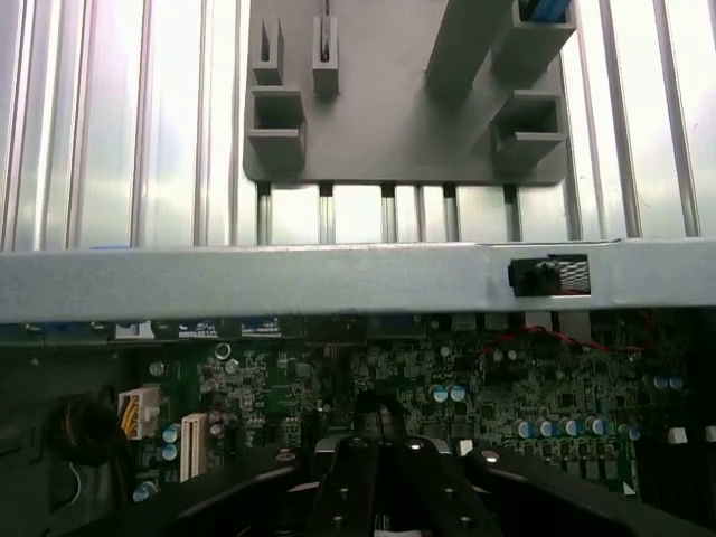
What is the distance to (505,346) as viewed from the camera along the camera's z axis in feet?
0.819

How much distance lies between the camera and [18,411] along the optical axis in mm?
164

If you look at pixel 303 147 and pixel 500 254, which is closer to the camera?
pixel 500 254

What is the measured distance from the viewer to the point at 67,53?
0.962ft

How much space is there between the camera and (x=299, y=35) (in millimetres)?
291

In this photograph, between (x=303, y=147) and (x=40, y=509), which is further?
(x=303, y=147)

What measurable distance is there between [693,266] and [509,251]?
0.147 feet

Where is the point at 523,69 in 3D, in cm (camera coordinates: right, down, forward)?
(11.0, -13.5, 29.0)

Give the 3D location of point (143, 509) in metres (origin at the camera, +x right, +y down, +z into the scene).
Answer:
(-0.038, 0.043, 0.078)

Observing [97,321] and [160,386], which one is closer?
[97,321]

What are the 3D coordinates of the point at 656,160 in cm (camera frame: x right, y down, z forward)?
(20.1, -7.6, 29.3)

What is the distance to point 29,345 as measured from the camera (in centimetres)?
13.9

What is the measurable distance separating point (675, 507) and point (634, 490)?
0.022 m

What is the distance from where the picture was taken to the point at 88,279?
100mm

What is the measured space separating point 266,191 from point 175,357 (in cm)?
11.6

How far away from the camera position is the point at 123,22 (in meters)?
0.297

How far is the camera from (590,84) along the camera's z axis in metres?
0.301

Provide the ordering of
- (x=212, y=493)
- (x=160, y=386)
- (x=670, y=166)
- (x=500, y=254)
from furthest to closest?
(x=670, y=166) → (x=160, y=386) → (x=500, y=254) → (x=212, y=493)

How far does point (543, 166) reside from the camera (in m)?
0.285

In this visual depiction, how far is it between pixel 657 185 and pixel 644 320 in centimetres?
9.9

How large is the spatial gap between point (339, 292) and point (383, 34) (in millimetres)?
256

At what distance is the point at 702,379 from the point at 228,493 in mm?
278

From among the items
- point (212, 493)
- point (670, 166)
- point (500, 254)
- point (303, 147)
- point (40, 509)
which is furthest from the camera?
point (670, 166)
